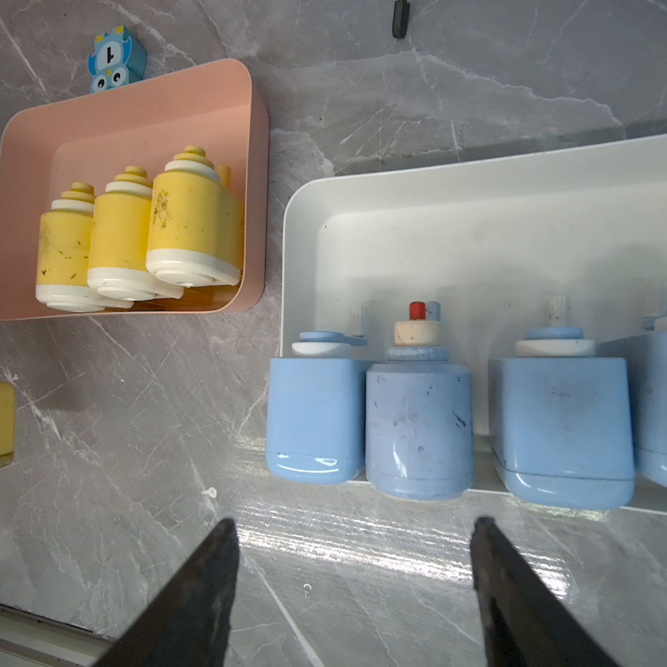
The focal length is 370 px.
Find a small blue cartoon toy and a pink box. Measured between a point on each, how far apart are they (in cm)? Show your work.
Small blue cartoon toy: pixel (117, 63), depth ≈ 35.5 cm
Pink box: pixel (72, 140), depth ≈ 38.1 cm
Gap across the image ≈ 8.4 cm
Depth gap = 38.1 − 35.5 = 2.6 cm
Total distance = √(gap across the image² + depth gap²) = √(8.4² + 2.6²) = 8.8 cm
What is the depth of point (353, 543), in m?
0.268
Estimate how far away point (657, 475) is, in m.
0.160
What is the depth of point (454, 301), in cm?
26.2
